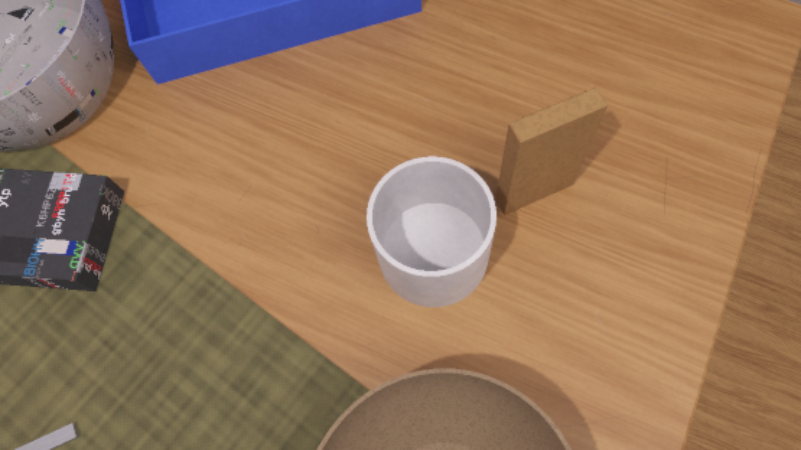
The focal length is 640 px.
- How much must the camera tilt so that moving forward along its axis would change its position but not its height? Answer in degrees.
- 68°.
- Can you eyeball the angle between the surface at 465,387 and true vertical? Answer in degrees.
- 15°.
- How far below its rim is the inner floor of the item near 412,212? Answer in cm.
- 5.6 centimeters.
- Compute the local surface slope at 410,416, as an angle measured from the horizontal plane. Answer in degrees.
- 58°.
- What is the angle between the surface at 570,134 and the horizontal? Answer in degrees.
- 90°.
